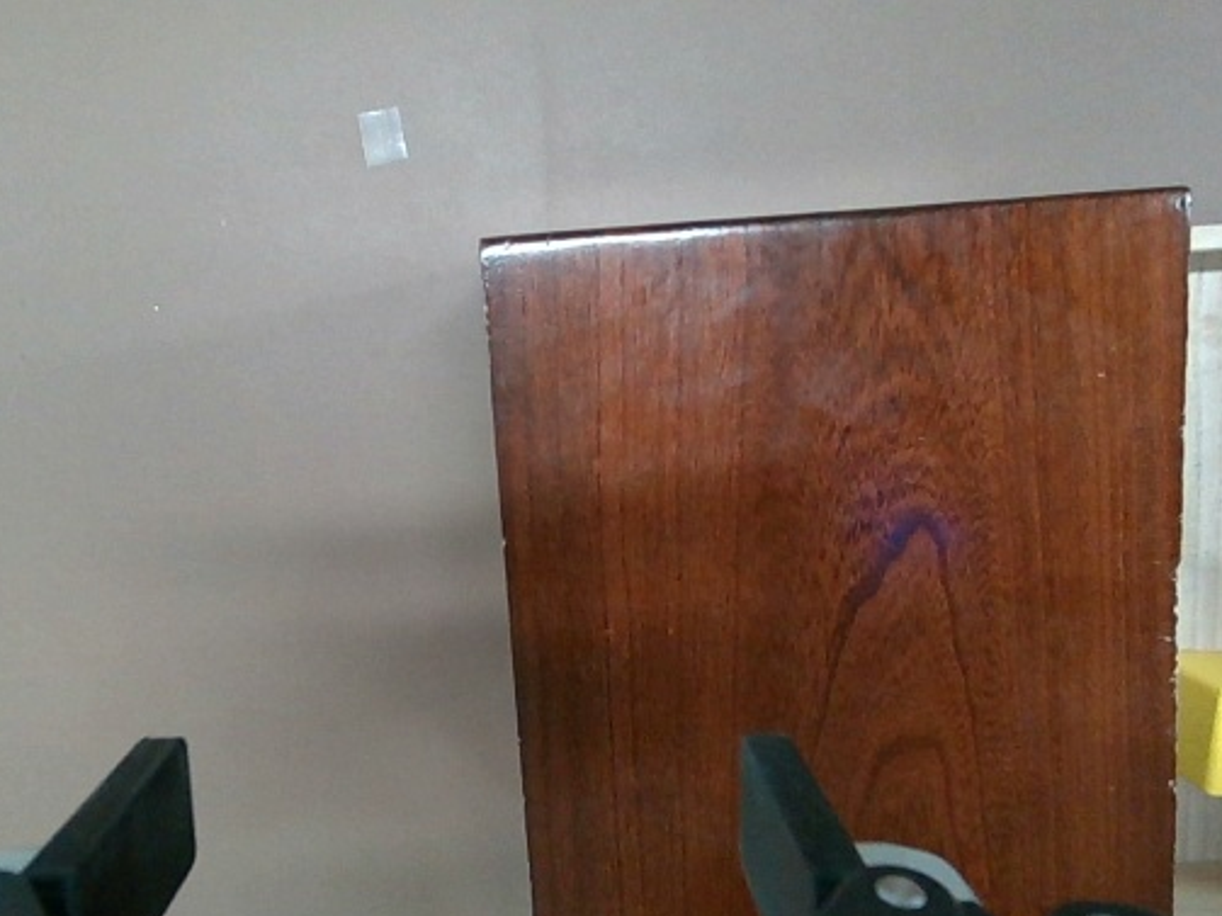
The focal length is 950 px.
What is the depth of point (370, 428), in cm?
56.2
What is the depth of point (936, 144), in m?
0.536
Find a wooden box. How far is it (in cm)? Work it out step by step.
Location: (841, 574)
Edges: (512, 629), (1173, 577)
Span in pixels = sqrt((1173 - 512)^2 + (629 - 577)^2) = 663 px
Real span ≈ 25.0 cm
Distance from the camera = focal length * real span / span in pixels = 950 * 25.0 / 663 = 35.8 cm
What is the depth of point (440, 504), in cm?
56.8
